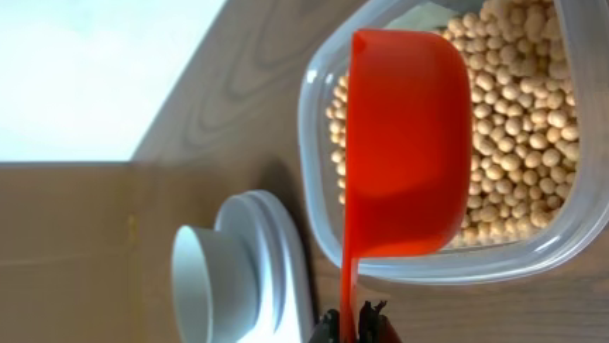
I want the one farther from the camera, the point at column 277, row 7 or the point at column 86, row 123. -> point at column 86, row 123
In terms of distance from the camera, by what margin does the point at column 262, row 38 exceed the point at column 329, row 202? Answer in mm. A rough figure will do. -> 226
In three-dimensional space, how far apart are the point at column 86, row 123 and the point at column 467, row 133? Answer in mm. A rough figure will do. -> 917
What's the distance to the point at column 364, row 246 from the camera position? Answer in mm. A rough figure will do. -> 97
